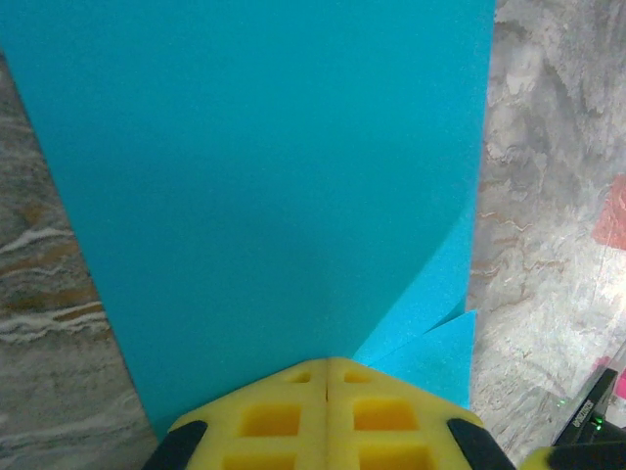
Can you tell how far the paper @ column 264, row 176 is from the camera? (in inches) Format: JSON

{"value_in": 2.7}

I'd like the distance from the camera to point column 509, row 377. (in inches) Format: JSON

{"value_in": 7.7}

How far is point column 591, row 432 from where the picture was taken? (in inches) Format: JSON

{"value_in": 14.1}

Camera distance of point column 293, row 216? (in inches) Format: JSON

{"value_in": 2.9}

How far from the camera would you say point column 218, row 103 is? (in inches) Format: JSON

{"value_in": 2.3}

